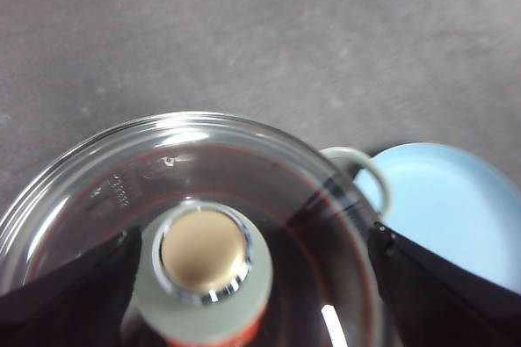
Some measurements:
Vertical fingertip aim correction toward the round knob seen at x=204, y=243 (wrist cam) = Down
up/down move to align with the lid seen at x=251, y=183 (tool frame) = Down 5cm
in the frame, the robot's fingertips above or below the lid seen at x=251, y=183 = Below
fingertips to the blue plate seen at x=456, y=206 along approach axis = 27cm
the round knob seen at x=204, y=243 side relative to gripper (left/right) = Left
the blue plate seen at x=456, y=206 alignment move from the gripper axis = Right 22cm, down 13cm
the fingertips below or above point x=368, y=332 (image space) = Above
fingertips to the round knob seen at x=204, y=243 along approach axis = 5cm
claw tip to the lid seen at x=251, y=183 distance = 16cm
